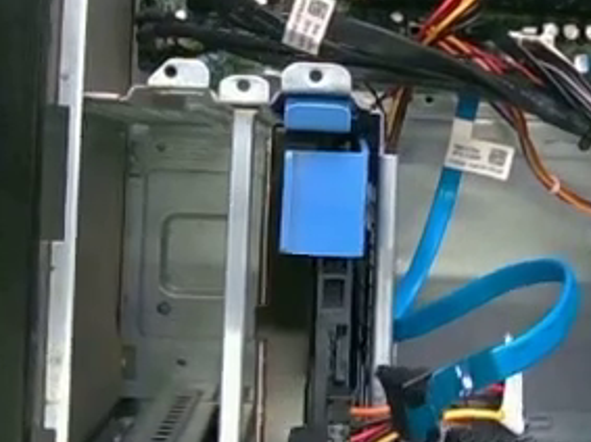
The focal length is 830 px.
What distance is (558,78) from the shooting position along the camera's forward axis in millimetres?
290

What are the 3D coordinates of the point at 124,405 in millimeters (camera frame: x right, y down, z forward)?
(-73, 79, 369)

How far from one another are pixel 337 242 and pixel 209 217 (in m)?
0.163

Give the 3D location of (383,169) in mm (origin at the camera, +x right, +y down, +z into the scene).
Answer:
(23, -14, 218)

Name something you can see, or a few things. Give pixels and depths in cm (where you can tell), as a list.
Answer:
- flat blue cable (537, 340)
- disk (318, 188): 20.9 cm

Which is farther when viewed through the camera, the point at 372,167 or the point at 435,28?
the point at 435,28

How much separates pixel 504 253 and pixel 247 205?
0.186 metres

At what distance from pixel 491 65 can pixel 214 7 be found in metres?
0.103

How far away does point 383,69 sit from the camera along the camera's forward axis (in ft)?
0.911

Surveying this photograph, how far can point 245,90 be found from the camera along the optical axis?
0.207m

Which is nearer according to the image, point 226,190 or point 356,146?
point 356,146

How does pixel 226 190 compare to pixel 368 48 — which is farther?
pixel 226 190

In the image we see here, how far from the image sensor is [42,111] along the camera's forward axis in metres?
0.193

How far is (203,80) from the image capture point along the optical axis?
0.206 meters

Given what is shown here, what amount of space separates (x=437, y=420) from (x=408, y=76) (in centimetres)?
13.4

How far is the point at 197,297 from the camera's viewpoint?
0.368 m

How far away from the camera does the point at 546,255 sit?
1.195 ft

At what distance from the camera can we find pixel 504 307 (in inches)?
14.48
